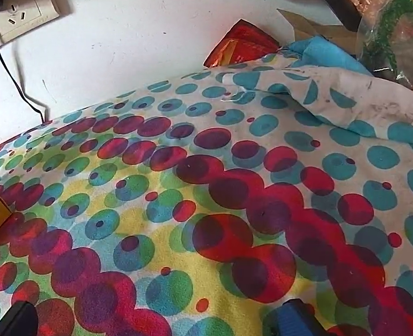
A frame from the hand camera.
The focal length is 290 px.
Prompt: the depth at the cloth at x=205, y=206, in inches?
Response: Along the camera's viewing axis, the cloth at x=205, y=206 is 6.5 inches out.

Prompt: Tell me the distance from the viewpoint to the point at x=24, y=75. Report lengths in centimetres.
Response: The camera is separated from the point at x=24, y=75 by 27.1 centimetres.

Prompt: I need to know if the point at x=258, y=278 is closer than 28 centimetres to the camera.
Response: yes

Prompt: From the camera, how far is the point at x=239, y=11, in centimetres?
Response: The camera is separated from the point at x=239, y=11 by 30.3 centimetres.

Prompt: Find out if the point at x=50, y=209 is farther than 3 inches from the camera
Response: yes

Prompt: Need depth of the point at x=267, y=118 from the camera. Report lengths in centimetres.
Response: The distance from the camera to the point at x=267, y=118 is 22.5 centimetres.

